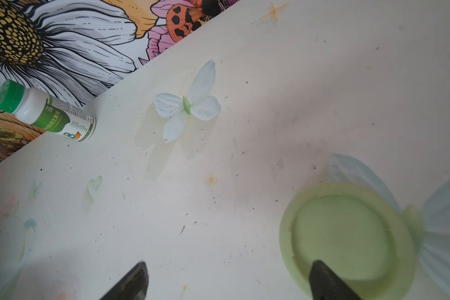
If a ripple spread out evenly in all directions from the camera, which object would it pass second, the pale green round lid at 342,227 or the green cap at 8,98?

the green cap

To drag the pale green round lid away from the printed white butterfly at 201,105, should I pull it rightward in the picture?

yes

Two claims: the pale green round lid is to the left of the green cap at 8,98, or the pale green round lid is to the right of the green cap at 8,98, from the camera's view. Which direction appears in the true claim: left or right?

right

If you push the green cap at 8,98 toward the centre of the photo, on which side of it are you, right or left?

left

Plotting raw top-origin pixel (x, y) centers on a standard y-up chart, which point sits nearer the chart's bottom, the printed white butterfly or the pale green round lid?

the printed white butterfly

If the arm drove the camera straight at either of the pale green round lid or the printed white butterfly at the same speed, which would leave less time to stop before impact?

the pale green round lid

